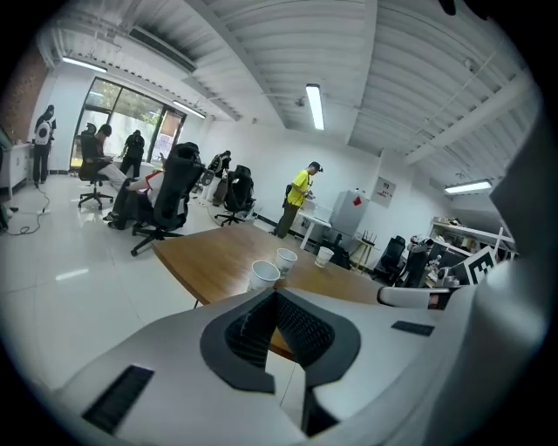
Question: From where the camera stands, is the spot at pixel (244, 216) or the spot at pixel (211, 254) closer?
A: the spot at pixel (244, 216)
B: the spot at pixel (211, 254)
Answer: B: the spot at pixel (211, 254)

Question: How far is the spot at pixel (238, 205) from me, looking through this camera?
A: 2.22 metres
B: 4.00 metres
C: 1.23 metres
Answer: A: 2.22 metres

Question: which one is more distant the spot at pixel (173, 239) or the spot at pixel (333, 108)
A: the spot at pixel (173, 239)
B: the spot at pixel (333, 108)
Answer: B: the spot at pixel (333, 108)

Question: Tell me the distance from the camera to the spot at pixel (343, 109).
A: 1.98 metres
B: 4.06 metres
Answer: A: 1.98 metres

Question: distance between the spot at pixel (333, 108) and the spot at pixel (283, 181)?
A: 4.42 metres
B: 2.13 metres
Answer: B: 2.13 metres

